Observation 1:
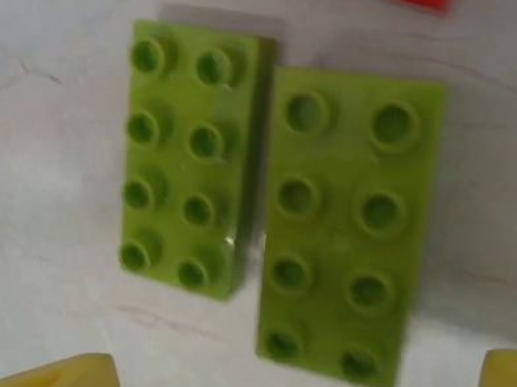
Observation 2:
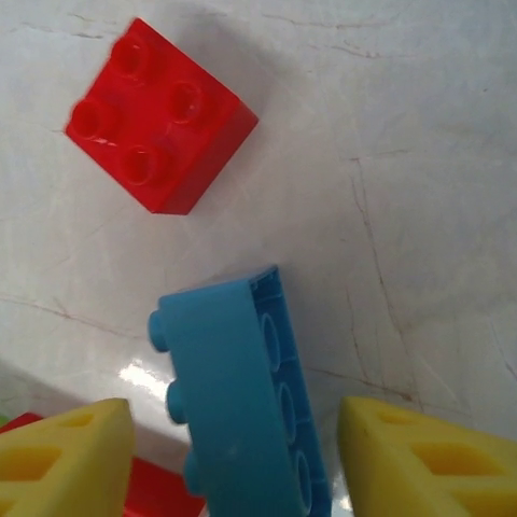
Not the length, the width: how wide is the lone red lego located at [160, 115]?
Side to side, the width of the lone red lego located at [160, 115] is about 1.4 inches.
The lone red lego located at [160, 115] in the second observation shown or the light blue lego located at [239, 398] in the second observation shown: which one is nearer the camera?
When the lone red lego located at [160, 115] in the second observation shown and the light blue lego located at [239, 398] in the second observation shown are compared by distance to the camera, the closer is the light blue lego.
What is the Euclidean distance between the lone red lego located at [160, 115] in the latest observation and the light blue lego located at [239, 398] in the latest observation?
Going straight from the lone red lego located at [160, 115] in the latest observation to the light blue lego located at [239, 398] in the latest observation covers 2.4 inches.
